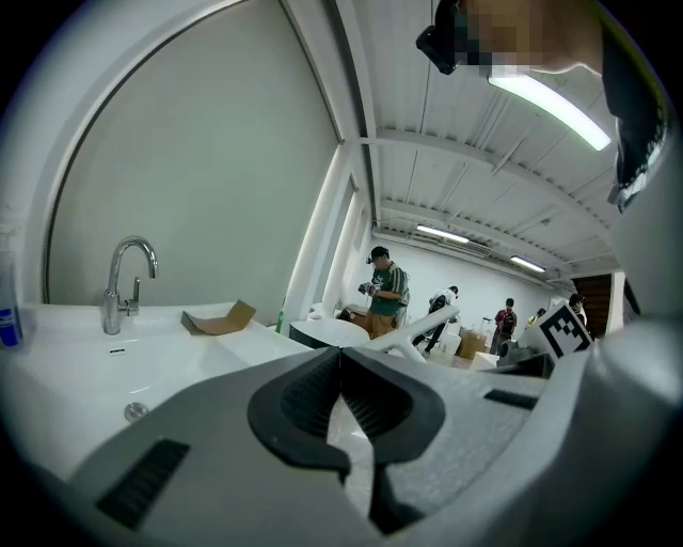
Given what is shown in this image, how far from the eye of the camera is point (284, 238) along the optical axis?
1219mm

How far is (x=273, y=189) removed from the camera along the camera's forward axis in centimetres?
93.5

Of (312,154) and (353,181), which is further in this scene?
(353,181)

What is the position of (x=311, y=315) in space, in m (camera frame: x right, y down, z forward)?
(-0.424, 0.618, 2.190)

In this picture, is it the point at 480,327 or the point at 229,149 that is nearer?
the point at 229,149

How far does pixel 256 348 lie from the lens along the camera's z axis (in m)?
0.482

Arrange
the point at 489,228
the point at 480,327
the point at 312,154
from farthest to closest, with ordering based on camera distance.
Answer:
the point at 480,327, the point at 489,228, the point at 312,154

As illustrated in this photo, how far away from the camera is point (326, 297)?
2455 mm

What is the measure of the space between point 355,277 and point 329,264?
121.2 centimetres

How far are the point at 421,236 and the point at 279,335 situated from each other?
3939 mm

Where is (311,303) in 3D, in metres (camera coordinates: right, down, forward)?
(-0.309, 0.331, 1.609)

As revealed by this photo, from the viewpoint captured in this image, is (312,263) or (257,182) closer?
(257,182)

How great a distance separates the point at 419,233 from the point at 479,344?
3.088 m

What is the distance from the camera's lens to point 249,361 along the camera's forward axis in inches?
16.05

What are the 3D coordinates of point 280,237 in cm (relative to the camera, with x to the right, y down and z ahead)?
(-46.3, -25.6, 116.5)

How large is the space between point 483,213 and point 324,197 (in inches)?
113.08

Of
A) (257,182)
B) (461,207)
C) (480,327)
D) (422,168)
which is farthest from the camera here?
(480,327)

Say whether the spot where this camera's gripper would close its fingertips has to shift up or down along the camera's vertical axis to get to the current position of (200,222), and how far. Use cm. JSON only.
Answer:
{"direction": "up", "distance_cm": 27.1}

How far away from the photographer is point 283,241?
3.989 feet

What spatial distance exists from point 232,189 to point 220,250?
1.037ft

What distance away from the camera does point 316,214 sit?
1.482m

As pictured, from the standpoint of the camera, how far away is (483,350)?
2912 mm

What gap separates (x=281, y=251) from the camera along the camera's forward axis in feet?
4.027

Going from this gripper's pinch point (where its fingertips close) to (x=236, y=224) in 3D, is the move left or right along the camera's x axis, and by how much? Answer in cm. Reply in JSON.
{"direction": "left", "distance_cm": 57.8}

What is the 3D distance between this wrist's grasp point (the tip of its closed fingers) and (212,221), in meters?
0.856

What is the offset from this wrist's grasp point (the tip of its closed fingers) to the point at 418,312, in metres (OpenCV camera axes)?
(1.927, 0.973, 3.638)

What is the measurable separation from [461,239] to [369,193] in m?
2.092
